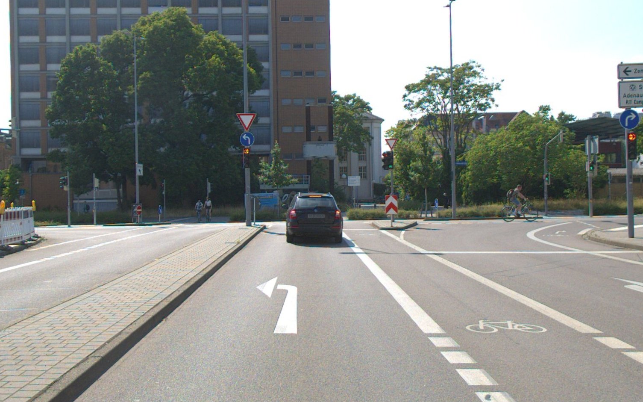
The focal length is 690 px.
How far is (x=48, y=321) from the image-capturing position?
7346mm

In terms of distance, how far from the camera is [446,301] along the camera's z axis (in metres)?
9.76

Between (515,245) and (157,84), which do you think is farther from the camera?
(157,84)

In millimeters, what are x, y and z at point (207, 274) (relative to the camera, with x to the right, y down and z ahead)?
(-1977, 1218, 11978)

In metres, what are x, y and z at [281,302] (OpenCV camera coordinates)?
(-0.55, 1.33, 9.47)

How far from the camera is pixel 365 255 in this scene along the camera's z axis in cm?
1683

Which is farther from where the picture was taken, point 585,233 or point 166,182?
point 166,182

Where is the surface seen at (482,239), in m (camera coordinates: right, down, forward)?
(5.25, 1.20, 22.49)

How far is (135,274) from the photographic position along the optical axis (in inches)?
463

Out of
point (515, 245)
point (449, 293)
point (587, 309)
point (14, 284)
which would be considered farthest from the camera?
point (515, 245)

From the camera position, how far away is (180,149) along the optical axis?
67.7 m

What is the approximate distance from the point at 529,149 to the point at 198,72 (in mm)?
31743

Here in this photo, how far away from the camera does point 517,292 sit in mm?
10637

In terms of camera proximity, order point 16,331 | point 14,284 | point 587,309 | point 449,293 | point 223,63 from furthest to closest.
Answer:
point 223,63, point 14,284, point 449,293, point 587,309, point 16,331

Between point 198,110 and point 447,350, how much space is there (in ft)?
207

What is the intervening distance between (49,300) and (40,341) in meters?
3.52

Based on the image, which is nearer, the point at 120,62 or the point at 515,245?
the point at 515,245

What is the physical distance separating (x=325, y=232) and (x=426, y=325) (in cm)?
1263

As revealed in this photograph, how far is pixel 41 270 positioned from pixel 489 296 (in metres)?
9.07

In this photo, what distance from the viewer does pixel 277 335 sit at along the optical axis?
7.33 m

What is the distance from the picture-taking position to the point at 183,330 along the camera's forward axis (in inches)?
297

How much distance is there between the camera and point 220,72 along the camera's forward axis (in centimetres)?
6772

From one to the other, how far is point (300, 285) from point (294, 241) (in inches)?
372
